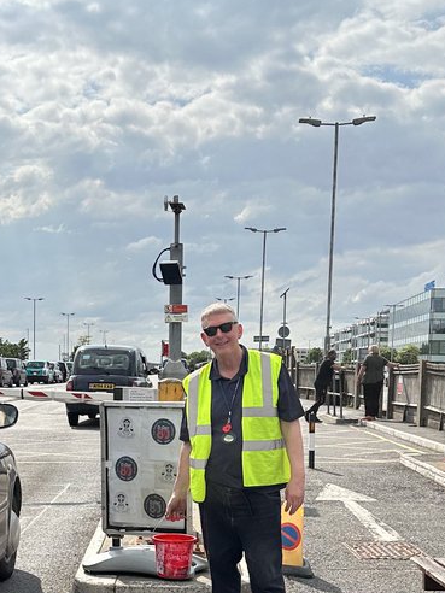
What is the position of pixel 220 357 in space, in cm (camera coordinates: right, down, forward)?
(-1, 32, 541)

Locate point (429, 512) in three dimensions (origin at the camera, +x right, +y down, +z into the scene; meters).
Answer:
(2.25, 2.35, 11.10)

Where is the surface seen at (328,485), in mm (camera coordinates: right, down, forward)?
(1367, 2424, 13093)

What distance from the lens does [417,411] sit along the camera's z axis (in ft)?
78.7

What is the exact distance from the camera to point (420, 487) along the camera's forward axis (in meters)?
13.1

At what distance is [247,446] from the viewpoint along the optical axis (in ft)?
17.4

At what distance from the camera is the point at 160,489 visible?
7530mm

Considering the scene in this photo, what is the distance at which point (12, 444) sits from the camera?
1933cm

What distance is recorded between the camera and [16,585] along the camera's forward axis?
720 centimetres

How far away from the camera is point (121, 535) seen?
26.0ft

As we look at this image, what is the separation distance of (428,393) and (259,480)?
18870 mm

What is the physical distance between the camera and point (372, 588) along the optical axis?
741 cm

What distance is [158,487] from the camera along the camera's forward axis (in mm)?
7543
